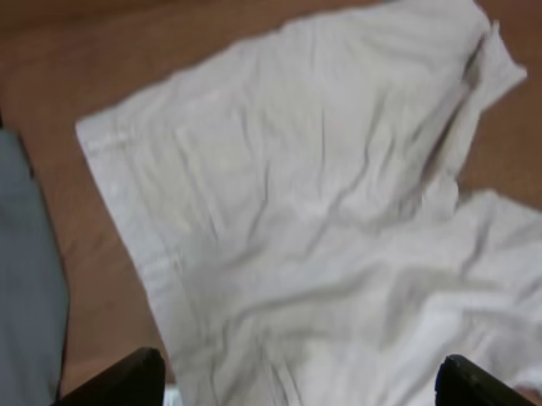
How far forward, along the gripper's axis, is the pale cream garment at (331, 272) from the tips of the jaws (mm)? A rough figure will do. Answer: Approx. 324 mm
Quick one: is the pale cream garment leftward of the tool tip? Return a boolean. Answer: False
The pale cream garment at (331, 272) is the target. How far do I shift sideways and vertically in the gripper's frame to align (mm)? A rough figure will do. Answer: Right: 32 mm and down: 181 mm
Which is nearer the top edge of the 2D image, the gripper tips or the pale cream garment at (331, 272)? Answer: The pale cream garment at (331, 272)
